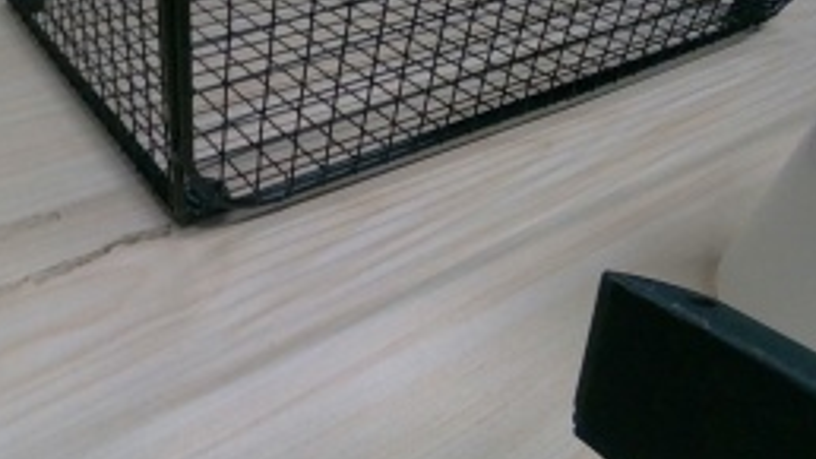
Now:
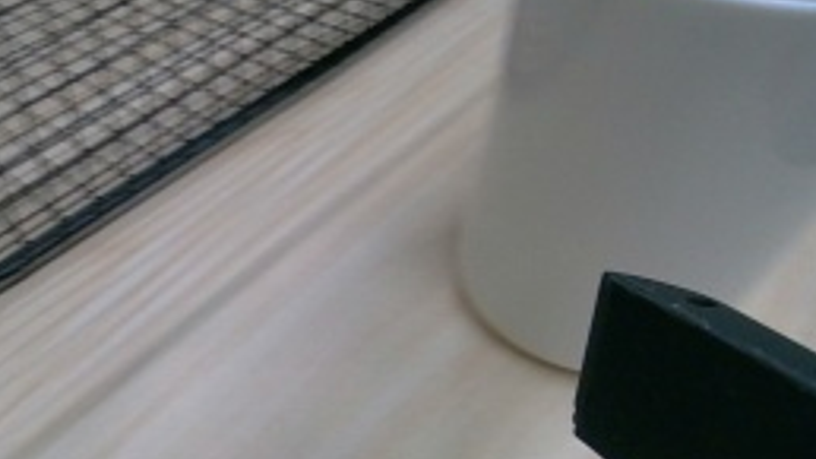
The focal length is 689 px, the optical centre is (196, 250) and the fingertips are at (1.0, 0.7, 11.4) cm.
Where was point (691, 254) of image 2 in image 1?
out of view
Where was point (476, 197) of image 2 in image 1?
[745, 237]
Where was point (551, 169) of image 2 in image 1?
out of view
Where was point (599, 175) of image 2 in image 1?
out of view
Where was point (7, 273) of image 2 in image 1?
[271, 200]
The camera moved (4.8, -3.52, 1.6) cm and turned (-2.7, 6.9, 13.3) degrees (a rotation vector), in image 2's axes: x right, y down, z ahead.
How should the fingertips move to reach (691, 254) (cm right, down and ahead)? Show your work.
Same point in image 1: out of view, so can't triangulate
Estimated depth ≈ 13.1 cm
Right of the camera = (x − centre x) × depth / focal length = (691 − 196) × 13.1 / 689 = 9.4 cm
Down from the camera = (y − centre y) × depth / focal length = (254 − 250) × 13.1 / 689 = 0.1 cm
Offset = (right, down, depth) − fingertips = (9.4, 0.1, 13.1) − (1.0, 0.7, 11.4) = (8.4, -0.6, 1.7) cm
Would the fingertips close on that exact spot? no
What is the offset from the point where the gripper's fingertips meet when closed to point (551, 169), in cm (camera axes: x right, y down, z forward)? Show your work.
Same point in image 1: out of view, so can't triangulate
Estimated depth ≈ 13.7 cm
Right of the camera = (x − centre x) × depth / focal length = (551 − 196) × 13.7 / 689 = 7.1 cm
Down from the camera = (y − centre y) × depth / focal length = (169 − 250) × 13.7 / 689 = -1.6 cm
Offset = (right, down, depth) − fingertips = (7.1, -1.6, 13.7) − (1.0, 0.7, 11.4) = (6.1, -2.3, 2.3) cm
Would the fingertips close on that exact spot? no
